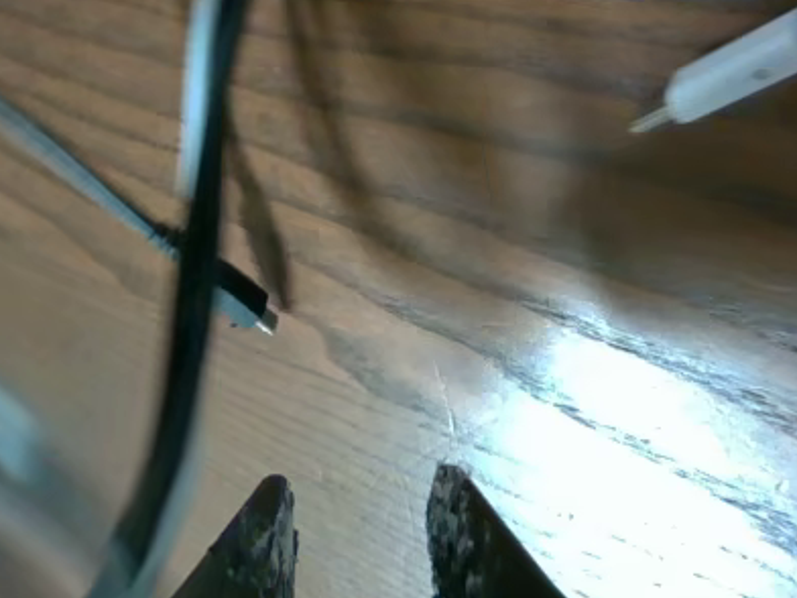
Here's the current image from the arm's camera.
[request] Give the end-effector-frame move to the white plug @ (773, 51), all three parts. Give it in m.
[reply] right by 0.059 m, up by 0.065 m, forward by 0.025 m
